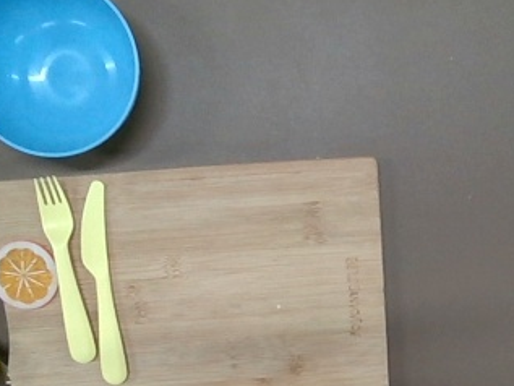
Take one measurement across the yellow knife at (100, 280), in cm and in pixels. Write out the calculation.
Physical size ≈ 16.4 cm
Endpoints: (89, 191), (113, 382)
Size in pixels = √((113 − 89)² + (382 − 191)²) = 193 px
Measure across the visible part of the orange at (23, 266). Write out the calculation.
Physical size ≈ 5.6 cm
Endpoints: (23, 242), (23, 308)
Size in pixels = 308 − 242 = 66 px
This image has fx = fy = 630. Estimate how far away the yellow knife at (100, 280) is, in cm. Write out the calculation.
Distance = focal length × physical size ÷ size in pixels = 630 × 16.4 ÷ 193 = 53.5 cm
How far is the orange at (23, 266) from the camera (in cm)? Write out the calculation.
Distance = focal length × physical size ÷ size in pixels = 630 × 5.6 ÷ 66 = 53.5 cm
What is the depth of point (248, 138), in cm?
53.3
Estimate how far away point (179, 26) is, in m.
0.518
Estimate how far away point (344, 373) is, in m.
0.550
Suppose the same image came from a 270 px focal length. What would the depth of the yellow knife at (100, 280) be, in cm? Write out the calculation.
Distance = focal length × physical size ÷ size in pixels = 270 × 16.4 ÷ 193 = 22.9 cm
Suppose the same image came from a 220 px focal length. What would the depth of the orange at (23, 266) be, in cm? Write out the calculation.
Distance = focal length × physical size ÷ size in pixels = 220 × 5.6 ÷ 66 = 18.7 cm
